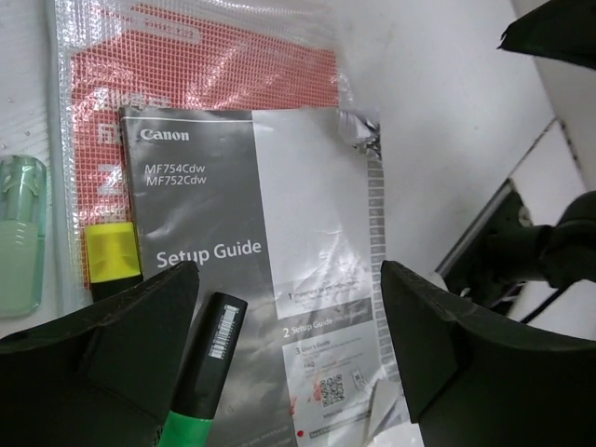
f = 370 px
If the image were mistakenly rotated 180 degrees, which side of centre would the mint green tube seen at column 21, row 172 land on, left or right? right
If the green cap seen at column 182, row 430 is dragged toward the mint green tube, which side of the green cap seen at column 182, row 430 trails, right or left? right
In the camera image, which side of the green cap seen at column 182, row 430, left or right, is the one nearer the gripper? right
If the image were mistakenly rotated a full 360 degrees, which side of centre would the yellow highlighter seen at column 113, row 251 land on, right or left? left
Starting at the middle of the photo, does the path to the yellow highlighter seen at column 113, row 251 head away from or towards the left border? towards
